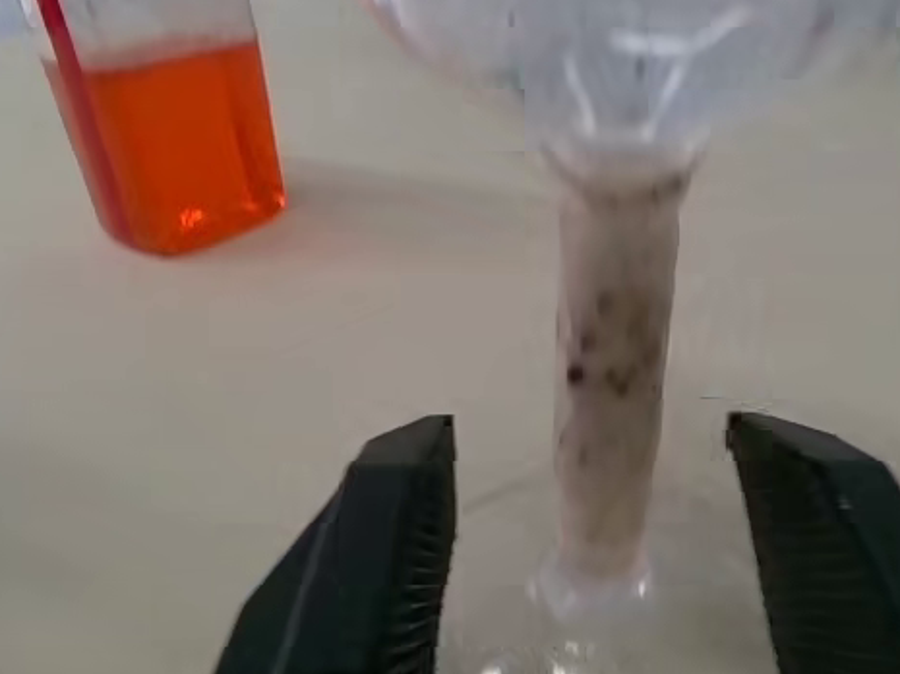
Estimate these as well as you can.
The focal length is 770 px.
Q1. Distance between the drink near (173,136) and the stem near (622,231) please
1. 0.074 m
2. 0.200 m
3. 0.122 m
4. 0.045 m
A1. 2

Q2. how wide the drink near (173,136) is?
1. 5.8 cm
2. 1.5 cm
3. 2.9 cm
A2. 1

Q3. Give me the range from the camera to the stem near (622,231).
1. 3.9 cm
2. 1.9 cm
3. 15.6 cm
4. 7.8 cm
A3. 4

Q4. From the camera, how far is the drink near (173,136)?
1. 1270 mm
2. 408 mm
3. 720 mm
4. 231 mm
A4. 4

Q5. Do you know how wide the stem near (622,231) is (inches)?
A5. 0.5 in

